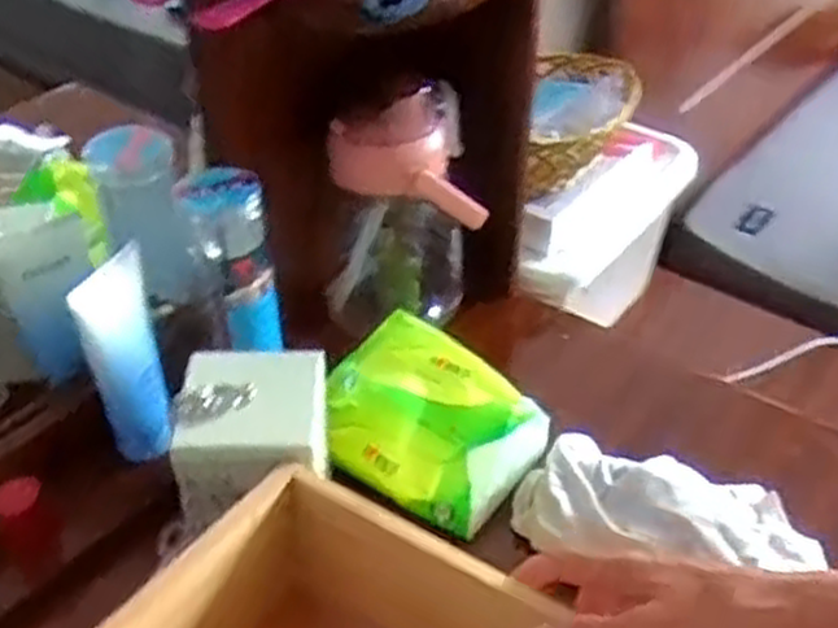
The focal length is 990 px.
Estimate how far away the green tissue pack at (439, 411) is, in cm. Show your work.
Edges: (337, 364), (510, 493)
Physical size ~ 14.5 cm
Size in the image = sqrt((510 - 337)**2 + (493 - 364)**2) = 216 px
Distance from the camera = focal length * physical size / size in the image = 990 * 14.5 / 216 = 66.5 cm
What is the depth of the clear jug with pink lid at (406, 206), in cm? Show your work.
Edges: (413, 78), (413, 314)
Physical size ~ 17.5 cm
Size in the image = 314 - 78 = 236 px
Distance from the camera = focal length * physical size / size in the image = 990 * 17.5 / 236 = 73.4 cm
